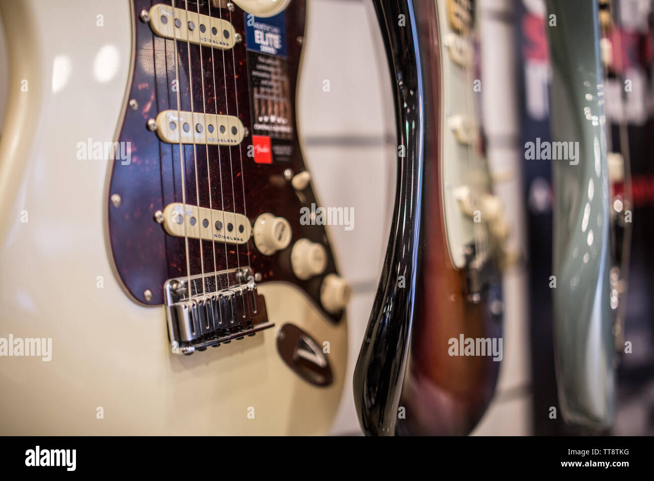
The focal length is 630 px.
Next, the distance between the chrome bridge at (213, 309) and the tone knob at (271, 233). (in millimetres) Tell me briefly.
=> Straight line: 73 millimetres.
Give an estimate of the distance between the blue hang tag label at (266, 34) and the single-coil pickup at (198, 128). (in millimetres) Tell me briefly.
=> Roughly 103 millimetres.
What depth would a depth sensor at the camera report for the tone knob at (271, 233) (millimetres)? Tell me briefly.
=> Approximately 454 millimetres.
